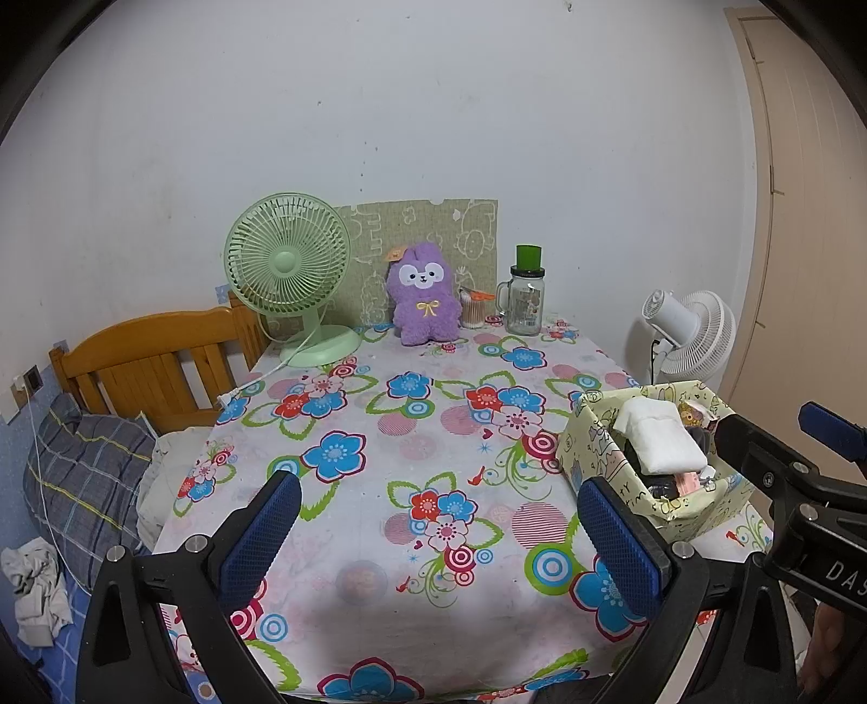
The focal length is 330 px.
Suppose the green desk fan at (287, 248) got nudged directly toward the green cap at (528, 258). Would it move to the left or right in the image?
[A] right [B] left
A
If this photo were placed immediately to the right of another photo, would the green desk fan at (287, 248) be closer to the join than to this photo's outer edge?
[A] yes [B] no
A
